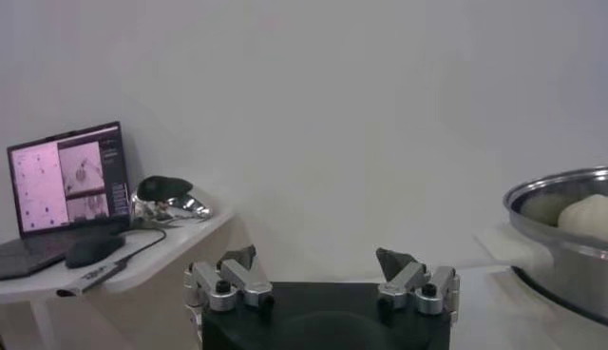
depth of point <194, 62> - 738 millimeters.
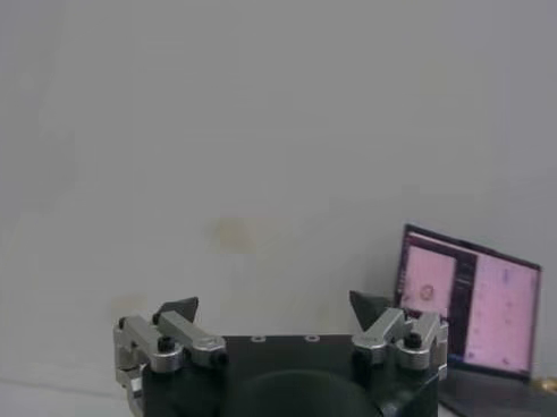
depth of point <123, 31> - 663 millimeters.
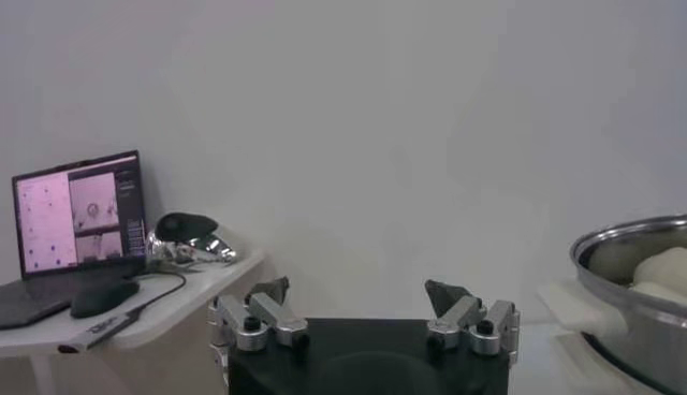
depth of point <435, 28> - 639 millimeters.
